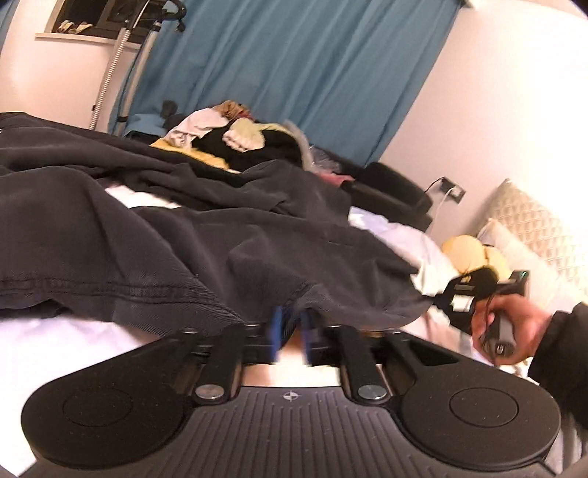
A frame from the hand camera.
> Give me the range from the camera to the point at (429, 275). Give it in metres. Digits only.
0.608
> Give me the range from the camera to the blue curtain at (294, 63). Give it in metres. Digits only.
1.283
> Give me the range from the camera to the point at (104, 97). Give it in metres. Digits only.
0.836
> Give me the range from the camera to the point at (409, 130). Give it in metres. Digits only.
1.679
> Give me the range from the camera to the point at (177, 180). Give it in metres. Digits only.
0.352
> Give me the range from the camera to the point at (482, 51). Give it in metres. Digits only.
1.135
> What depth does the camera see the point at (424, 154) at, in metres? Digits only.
1.571
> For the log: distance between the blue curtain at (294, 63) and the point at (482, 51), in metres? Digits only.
1.286
